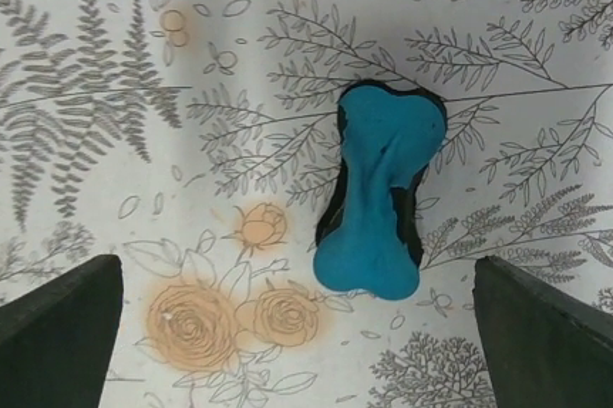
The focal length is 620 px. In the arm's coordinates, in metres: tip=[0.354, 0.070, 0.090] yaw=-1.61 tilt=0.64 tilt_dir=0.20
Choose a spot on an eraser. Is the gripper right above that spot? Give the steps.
Eraser: at (381, 194)
Spot straight below the gripper: (337, 185)
Gap right in the image ≈ 0.017 m
Gap up in the image ≈ 0.002 m
Image right, in the arm's axes = (cos(yaw), sin(yaw)) = (cos(-1.61), sin(-1.61)) = (-0.039, -0.999)
Image up, in the arm's axes = (-sin(yaw), cos(yaw)) = (0.999, -0.039)
Move = gap right * image right + gap up * image up = 0.017 * (-0.039, -0.999) + 0.002 * (0.999, -0.039) = (0.001, -0.017) m
New position = tip + move = (0.354, 0.070) + (0.001, -0.017) = (0.355, 0.053) m
Distance to move = sqrt(0.001^2 + (-0.017)^2) = 0.017 m
Lined up (within 0.02 m)? 0.017 < 0.02, so yes
